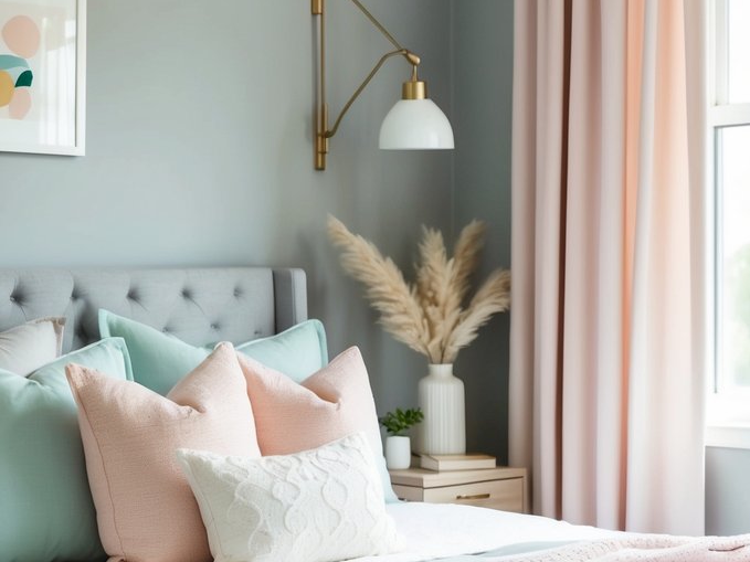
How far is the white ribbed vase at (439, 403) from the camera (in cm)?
421.1
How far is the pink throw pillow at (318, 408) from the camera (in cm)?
313.5
